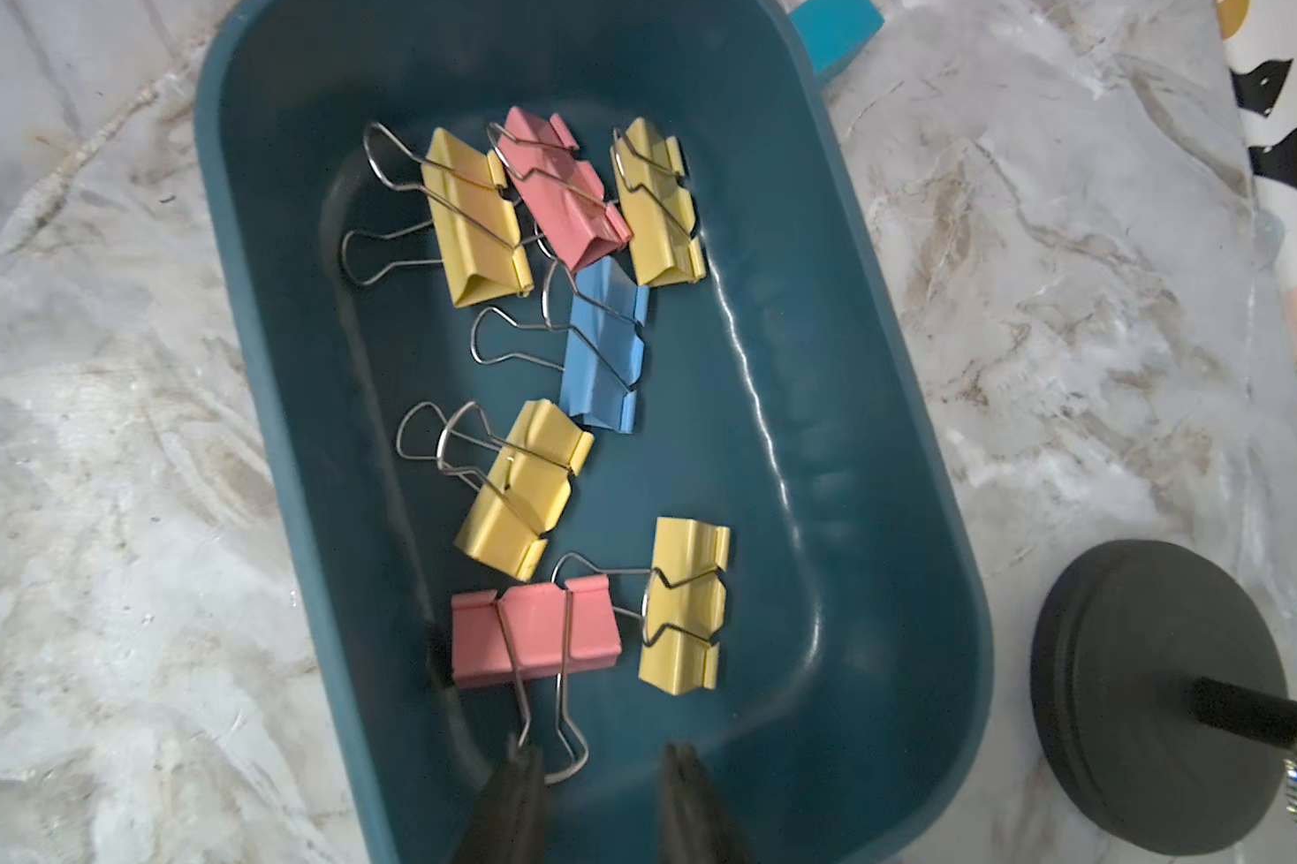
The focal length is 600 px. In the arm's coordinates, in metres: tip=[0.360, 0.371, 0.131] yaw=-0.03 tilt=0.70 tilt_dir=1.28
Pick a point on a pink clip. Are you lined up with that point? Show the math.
Pink clip: pixel (540, 634)
Spot straight below the gripper: (541, 678)
Gap right in the picture ~ 0.000 m
Gap up in the picture ~ 0.012 m
Picture right, in the arm's axes = (cos(yaw), sin(yaw)) = (cos(-0.03), sin(-0.03)) = (1.000, -0.030)
Picture up, in the arm's axes = (-sin(yaw), cos(yaw)) = (0.030, 1.000)
Move = gap right * picture right + gap up * picture up = 0.000 * (1.000, -0.030) + 0.012 * (0.030, 1.000) = (0.000, 0.012) m
Target = tip + move = (0.360, 0.371) + (0.000, 0.012) = (0.360, 0.383) m
Distance to move = sqrt(0.000**2 + 0.012**2) = 0.012 m
Lined up (within 0.02 m)? 0.012 < 0.02, so yes
